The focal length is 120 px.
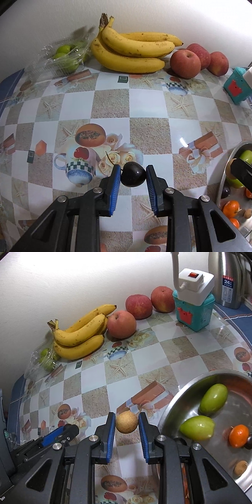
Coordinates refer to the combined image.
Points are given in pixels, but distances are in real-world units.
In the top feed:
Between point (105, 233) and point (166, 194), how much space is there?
0.143 meters

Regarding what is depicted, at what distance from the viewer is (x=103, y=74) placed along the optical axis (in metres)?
0.246

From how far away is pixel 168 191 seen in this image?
73mm

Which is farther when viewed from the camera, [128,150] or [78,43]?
[78,43]

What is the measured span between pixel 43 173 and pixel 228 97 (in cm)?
47.1

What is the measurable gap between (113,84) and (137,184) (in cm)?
18.8

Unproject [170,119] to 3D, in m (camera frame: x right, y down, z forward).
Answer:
(0.078, -0.012, 0.198)

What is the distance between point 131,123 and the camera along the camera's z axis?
0.645 ft

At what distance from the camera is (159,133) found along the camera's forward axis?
0.622 feet

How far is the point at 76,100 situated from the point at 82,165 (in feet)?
0.410

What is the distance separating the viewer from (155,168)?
16.8 centimetres

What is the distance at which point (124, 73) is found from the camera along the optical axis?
0.246 metres

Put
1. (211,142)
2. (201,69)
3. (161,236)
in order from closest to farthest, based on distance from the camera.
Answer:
(161,236)
(211,142)
(201,69)

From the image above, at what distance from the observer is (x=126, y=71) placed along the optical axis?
237 millimetres

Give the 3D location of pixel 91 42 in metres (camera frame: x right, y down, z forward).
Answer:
(-0.081, -0.195, 0.218)

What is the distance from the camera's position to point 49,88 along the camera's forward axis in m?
0.235

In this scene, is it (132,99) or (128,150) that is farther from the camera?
(132,99)
